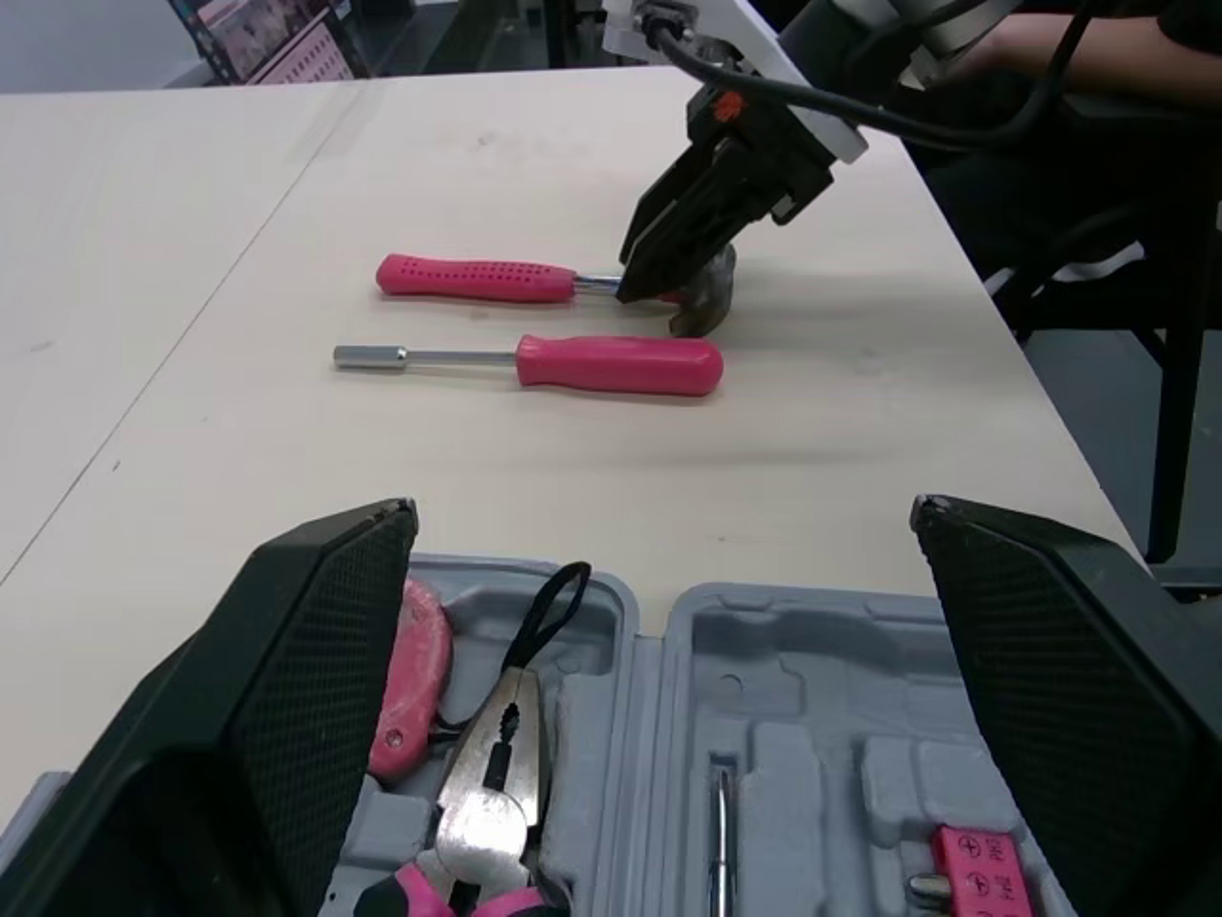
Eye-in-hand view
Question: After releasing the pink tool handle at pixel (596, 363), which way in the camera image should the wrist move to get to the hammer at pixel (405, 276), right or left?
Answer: left

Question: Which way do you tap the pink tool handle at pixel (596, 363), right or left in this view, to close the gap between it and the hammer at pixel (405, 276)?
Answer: left

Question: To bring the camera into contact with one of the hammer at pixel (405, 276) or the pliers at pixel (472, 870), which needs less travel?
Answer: the pliers

